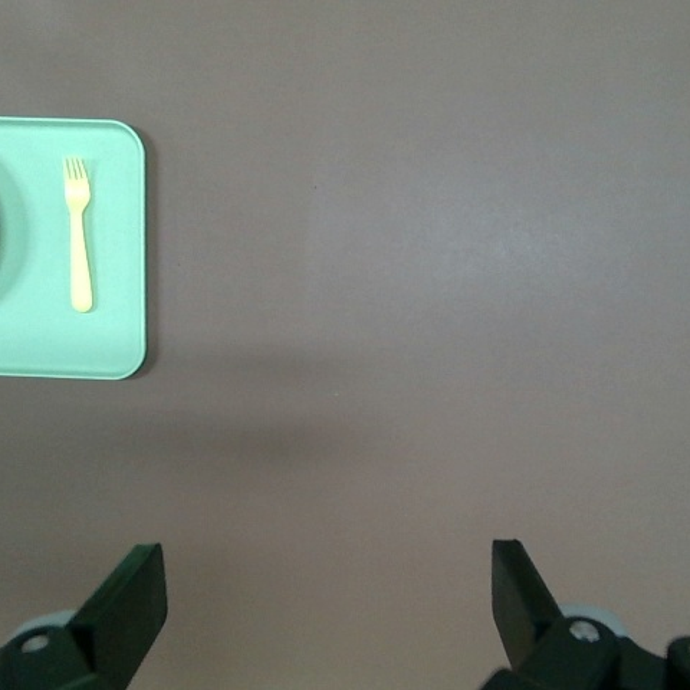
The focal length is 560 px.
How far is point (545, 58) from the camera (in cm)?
55.0
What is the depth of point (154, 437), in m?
0.60
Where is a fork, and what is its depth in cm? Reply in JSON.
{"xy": [72, 166], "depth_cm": 56.9}
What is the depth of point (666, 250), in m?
0.56
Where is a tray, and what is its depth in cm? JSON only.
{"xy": [19, 327], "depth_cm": 58.9}
